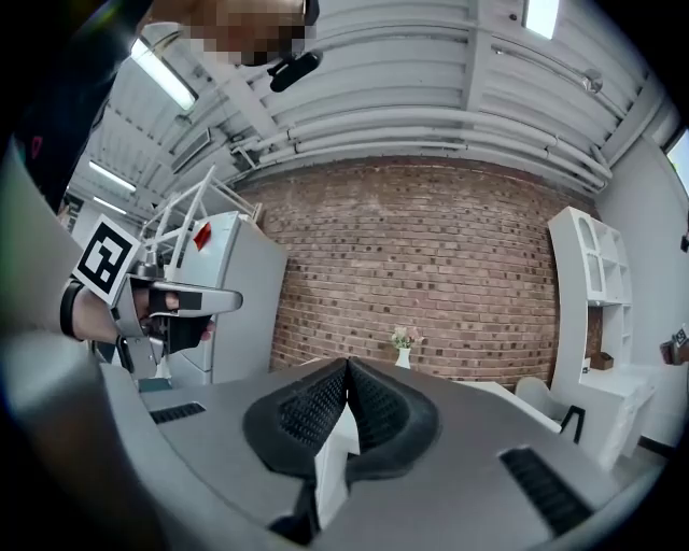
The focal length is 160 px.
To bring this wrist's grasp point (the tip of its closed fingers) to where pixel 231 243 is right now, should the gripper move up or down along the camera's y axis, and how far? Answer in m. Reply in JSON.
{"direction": "up", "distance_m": 0.230}

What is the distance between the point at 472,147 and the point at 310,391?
1869 millimetres

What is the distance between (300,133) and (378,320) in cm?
174.3

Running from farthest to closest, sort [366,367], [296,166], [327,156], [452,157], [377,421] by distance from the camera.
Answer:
1. [296,166]
2. [327,156]
3. [452,157]
4. [366,367]
5. [377,421]

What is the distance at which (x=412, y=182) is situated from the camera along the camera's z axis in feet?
4.066

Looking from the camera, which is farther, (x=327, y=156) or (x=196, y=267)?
(x=327, y=156)

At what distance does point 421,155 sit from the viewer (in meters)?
1.285

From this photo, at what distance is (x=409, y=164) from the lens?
1293 mm

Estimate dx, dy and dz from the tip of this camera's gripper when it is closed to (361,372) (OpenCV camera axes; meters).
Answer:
(0.015, 0.006, -0.017)

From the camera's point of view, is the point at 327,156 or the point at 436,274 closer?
the point at 436,274

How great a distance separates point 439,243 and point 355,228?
64.8 cm

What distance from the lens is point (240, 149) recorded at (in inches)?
56.55

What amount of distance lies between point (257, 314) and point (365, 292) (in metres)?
0.774

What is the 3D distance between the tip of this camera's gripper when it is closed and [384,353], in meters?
1.052

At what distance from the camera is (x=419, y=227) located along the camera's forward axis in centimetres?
114.0

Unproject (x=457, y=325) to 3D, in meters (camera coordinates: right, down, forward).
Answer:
(0.718, 0.327, 0.928)

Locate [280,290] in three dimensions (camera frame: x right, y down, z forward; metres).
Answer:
(-0.540, 0.117, 1.266)

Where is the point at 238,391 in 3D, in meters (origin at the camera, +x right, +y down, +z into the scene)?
(-0.049, 0.052, 0.056)

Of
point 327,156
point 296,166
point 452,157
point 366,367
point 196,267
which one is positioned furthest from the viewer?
point 296,166

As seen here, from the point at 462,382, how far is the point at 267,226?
2.134 meters

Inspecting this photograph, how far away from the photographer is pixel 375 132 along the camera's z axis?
1131 millimetres

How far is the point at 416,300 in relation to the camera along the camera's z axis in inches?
40.82

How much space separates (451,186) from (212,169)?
2035 mm

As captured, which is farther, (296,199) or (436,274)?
(296,199)

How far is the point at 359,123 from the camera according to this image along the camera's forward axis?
110.1cm

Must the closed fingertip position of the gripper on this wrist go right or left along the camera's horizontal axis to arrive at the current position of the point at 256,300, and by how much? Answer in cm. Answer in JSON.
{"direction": "left", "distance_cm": 60.6}

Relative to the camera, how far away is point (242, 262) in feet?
2.885
